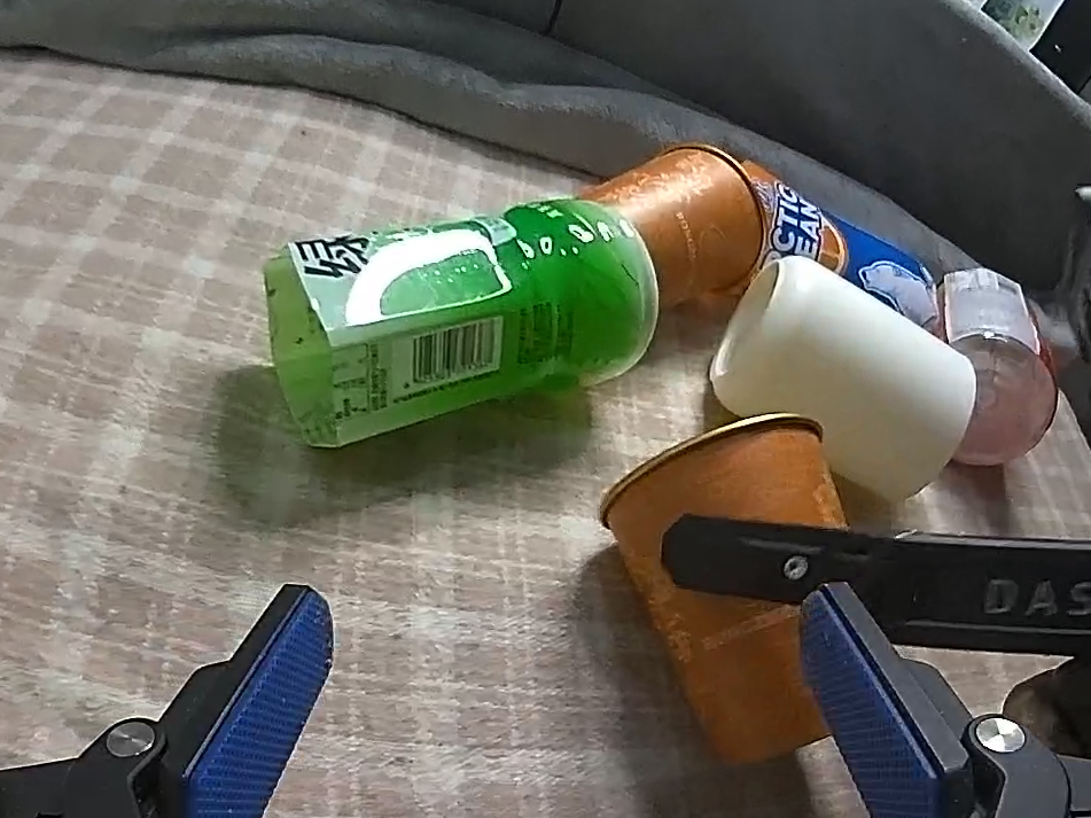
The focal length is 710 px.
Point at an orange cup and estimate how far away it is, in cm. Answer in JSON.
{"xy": [693, 208], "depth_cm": 27.2}
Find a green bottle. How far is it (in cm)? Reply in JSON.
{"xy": [425, 321], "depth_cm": 18.2}
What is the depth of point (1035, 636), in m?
0.101
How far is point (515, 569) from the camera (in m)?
0.205
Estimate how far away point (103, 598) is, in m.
0.146
